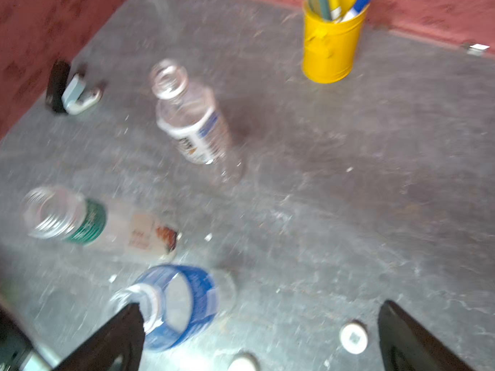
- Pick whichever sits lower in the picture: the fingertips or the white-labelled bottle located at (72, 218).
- The fingertips
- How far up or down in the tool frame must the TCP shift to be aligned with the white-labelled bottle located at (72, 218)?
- Down: 0.035 m
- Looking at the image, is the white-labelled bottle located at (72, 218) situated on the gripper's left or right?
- Left
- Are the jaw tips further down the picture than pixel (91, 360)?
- No
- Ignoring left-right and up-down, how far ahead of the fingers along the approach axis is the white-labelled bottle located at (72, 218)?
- 0.111 m
